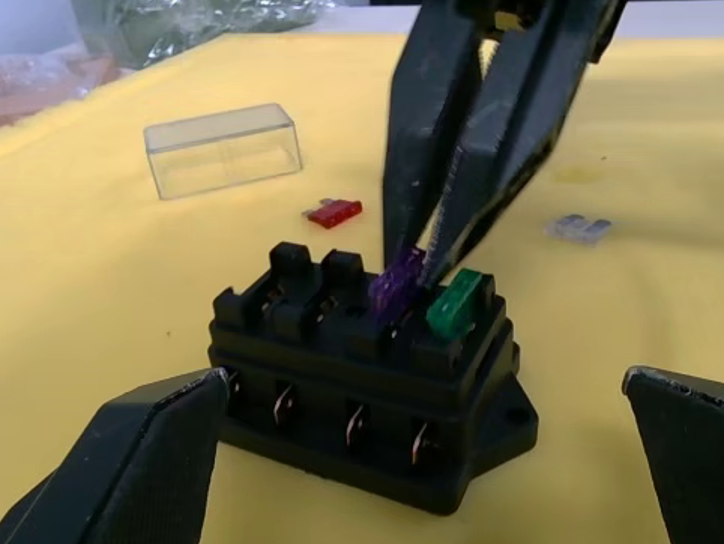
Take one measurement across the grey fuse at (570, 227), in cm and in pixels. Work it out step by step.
True span ≈ 2.0 cm
Endpoints: (549, 224), (605, 234)
Span in pixels = √((605 − 549)² + (234 − 224)²) = 57 px
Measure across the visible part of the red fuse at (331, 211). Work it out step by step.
True span ≈ 2.0 cm
Endpoints: (311, 222), (355, 199)
Span in pixels = √((355 − 311)² + (222 − 199)²) = 50 px
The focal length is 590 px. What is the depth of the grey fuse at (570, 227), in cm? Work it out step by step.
Depth = focal length × true span / span in pixels = 590 × 2.0 / 57 = 20.7 cm
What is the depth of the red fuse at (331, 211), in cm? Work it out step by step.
Depth = focal length × true span / span in pixels = 590 × 2.0 / 50 = 23.6 cm
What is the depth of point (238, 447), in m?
0.140
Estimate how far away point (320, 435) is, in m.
0.132
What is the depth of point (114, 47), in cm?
55.4
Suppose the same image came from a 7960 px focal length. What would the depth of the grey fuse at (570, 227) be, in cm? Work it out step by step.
Depth = focal length × true span / span in pixels = 7960 × 2.0 / 57 = 279.3 cm
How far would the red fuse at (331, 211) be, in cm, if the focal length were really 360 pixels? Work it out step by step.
Depth = focal length × true span / span in pixels = 360 × 2.0 / 50 = 14.4 cm
